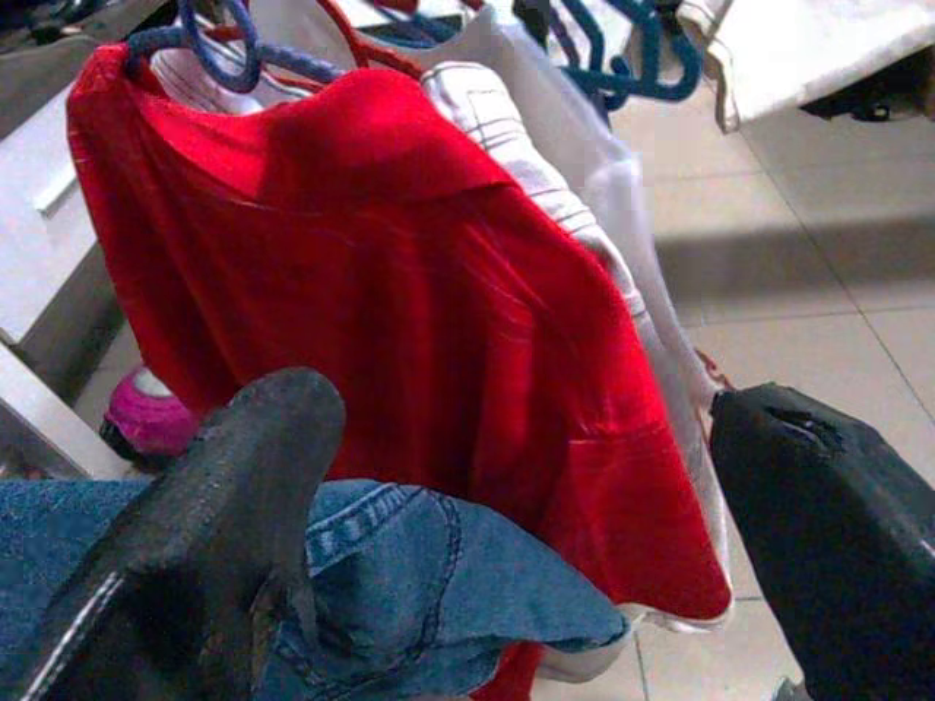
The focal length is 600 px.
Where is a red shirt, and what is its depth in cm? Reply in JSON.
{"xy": [439, 291], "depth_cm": 26.0}
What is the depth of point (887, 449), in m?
0.07
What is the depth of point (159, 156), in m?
0.29
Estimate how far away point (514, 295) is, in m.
0.24
